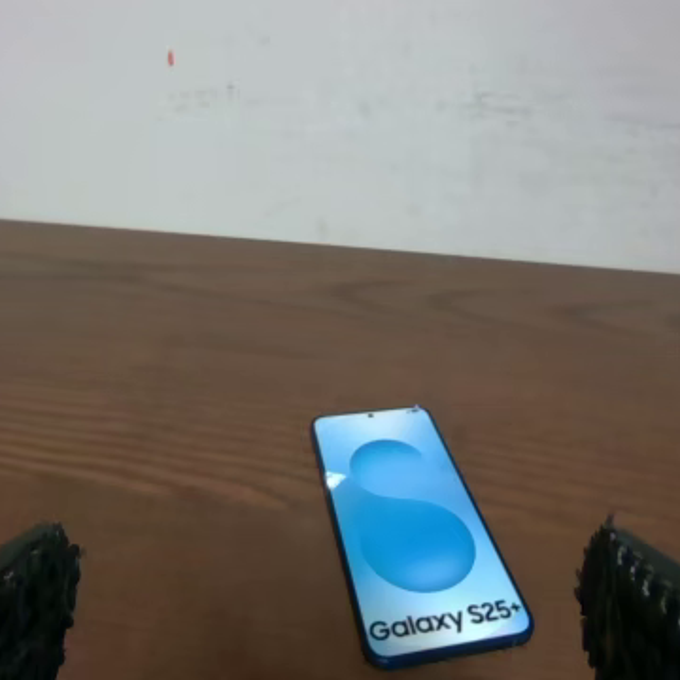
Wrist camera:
Question: What is the separation between the fingertips and the phone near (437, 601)? (Unit: inches)
Answer: Approx. 7.8 inches

